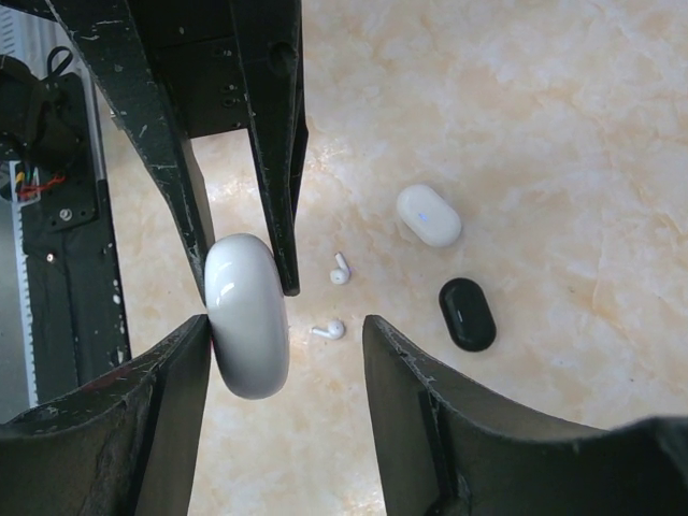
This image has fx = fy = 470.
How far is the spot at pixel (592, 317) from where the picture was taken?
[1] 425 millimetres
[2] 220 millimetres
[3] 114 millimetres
1
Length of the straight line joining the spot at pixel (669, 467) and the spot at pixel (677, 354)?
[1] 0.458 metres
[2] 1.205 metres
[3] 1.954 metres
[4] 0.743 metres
1
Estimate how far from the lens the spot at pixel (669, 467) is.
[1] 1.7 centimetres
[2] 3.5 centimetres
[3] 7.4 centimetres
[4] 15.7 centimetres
2
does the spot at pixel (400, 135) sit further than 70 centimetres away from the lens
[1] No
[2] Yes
1
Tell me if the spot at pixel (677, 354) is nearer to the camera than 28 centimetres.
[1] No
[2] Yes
1
